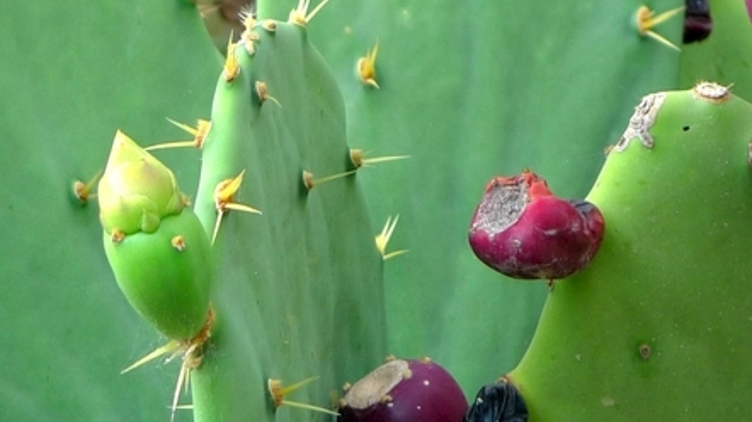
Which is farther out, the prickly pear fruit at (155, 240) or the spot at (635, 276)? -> the spot at (635, 276)
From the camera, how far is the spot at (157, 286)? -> about 54.3 centimetres
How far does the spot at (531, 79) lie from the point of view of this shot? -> about 77.2 centimetres
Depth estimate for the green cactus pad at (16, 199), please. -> about 68.8 centimetres
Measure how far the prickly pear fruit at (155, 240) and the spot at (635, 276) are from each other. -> about 15.5 centimetres
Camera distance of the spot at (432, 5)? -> about 77.4 centimetres
